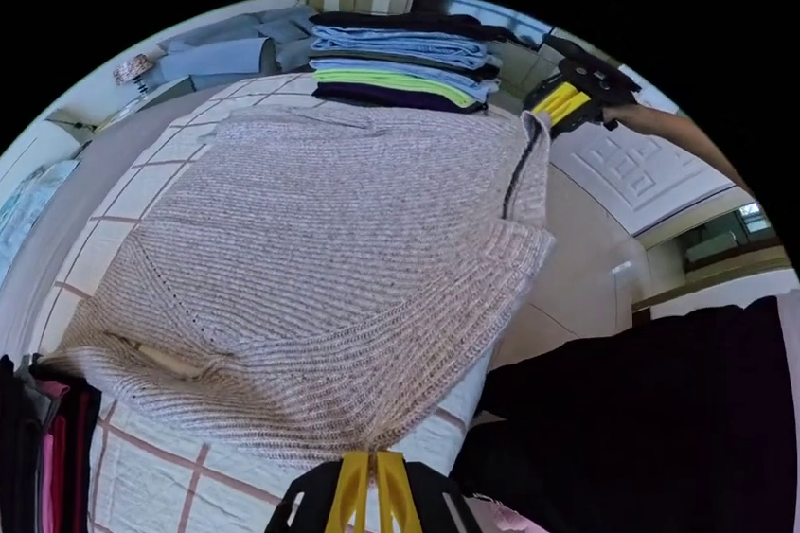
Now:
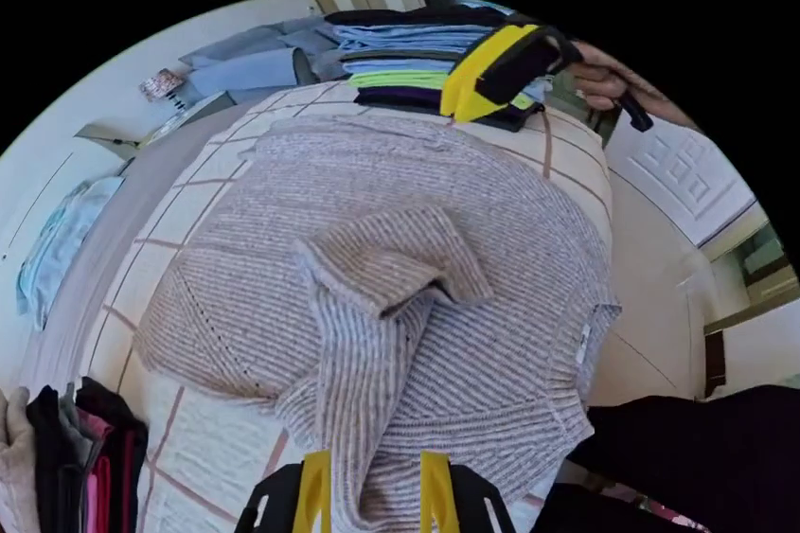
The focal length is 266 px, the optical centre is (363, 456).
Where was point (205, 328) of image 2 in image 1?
[162, 288]
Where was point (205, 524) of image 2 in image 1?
[159, 473]
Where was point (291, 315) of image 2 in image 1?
[240, 272]
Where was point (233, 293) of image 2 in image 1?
[189, 258]
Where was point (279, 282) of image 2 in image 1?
[232, 247]
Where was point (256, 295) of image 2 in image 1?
[210, 258]
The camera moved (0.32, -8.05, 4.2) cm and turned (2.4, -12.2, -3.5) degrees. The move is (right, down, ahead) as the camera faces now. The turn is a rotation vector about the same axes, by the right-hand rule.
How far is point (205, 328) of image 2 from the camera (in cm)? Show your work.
Same point in image 1: (162, 288)
Lens distortion: too large to triangulate
Depth by eye ≈ 34.0 cm
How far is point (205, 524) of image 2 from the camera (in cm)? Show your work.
Same point in image 1: (159, 473)
Lens distortion: too large to triangulate
Depth by eye ≈ 37.1 cm
